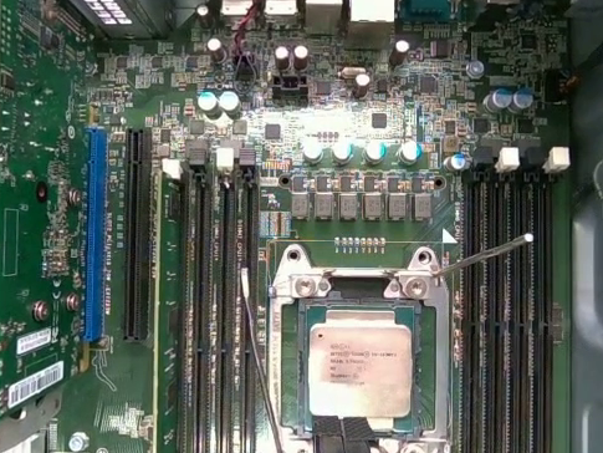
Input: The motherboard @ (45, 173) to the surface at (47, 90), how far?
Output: 2.9 cm
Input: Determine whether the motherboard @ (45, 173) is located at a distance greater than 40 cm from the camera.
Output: nope
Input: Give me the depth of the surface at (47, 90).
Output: 16.9 cm
